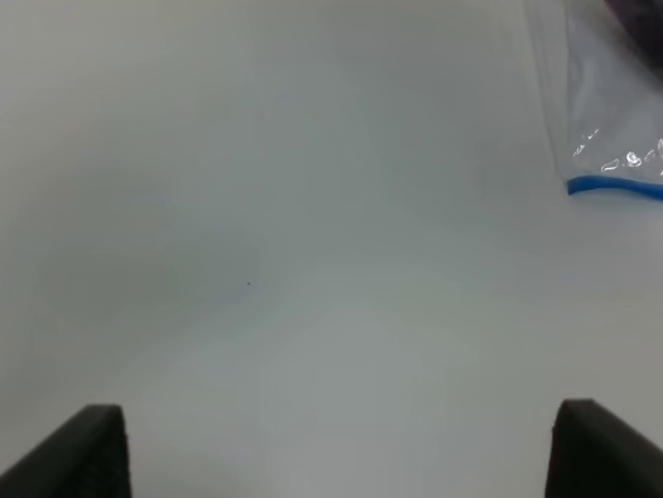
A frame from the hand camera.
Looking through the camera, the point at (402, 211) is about 20 in away.
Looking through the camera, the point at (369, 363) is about 17 in away.
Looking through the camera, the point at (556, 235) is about 19 in away.
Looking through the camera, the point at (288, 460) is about 16 in away.
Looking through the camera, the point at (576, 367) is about 17 in away.
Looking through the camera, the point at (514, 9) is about 25 in away.
